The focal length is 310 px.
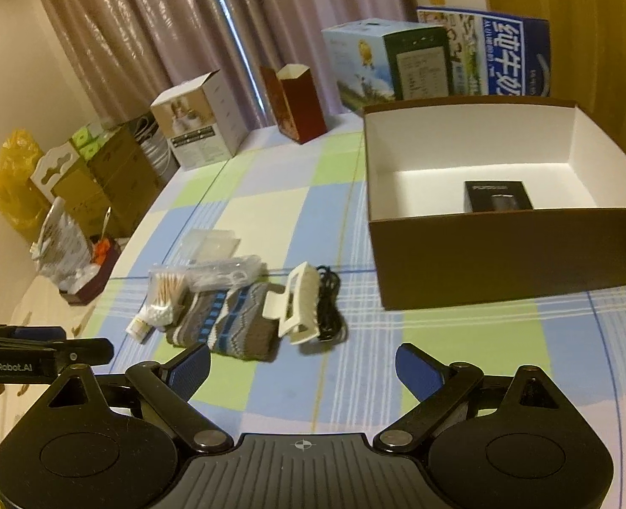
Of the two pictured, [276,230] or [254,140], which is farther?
[254,140]

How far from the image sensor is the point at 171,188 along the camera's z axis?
0.646 meters

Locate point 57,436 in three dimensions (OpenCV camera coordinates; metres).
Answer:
(-0.053, 0.037, 0.041)

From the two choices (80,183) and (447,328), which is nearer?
(447,328)

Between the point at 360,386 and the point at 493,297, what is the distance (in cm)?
15.9

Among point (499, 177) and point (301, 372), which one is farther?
point (499, 177)

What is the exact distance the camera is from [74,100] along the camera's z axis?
4.501 ft

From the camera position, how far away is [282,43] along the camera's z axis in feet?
3.987

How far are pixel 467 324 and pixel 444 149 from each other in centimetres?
26.7

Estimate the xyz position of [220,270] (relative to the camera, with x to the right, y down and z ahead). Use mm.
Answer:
(-111, 19, 369)

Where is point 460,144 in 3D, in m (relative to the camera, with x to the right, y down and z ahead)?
(0.217, -0.163, 0.411)

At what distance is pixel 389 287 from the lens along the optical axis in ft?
0.952

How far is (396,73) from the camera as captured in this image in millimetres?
429

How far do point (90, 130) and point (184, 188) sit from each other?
0.956 m

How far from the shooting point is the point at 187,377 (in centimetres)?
10.1

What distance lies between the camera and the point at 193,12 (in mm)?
1069

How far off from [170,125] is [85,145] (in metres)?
0.948

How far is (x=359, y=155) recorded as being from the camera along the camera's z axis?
0.536m

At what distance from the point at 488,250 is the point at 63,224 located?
1.273 m

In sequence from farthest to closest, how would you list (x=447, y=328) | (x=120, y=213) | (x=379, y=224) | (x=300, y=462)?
(x=120, y=213) → (x=447, y=328) → (x=379, y=224) → (x=300, y=462)

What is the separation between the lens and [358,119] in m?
0.638

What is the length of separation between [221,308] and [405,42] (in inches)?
18.34

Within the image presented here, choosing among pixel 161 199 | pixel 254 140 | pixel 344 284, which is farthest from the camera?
pixel 254 140
